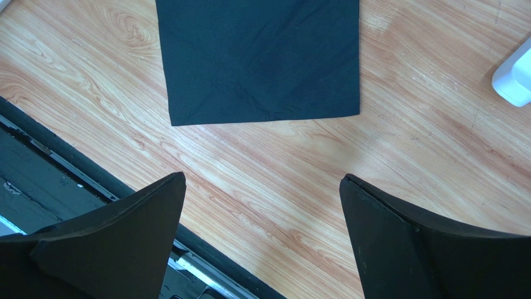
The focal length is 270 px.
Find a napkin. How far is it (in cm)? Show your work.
Pixel: (259, 56)
Edges: (162, 63), (359, 61)
Span in the image = √((359 − 162)² + (63 − 61)²) = 197 px
Real span ≈ 20.0 cm
Distance from the camera = focal length × real span ÷ span in the image = 270 × 20.0 ÷ 197 = 27.4 cm
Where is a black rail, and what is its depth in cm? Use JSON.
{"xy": [75, 168], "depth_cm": 34.4}
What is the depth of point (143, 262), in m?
0.10
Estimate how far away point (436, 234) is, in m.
0.07
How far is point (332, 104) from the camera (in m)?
0.26
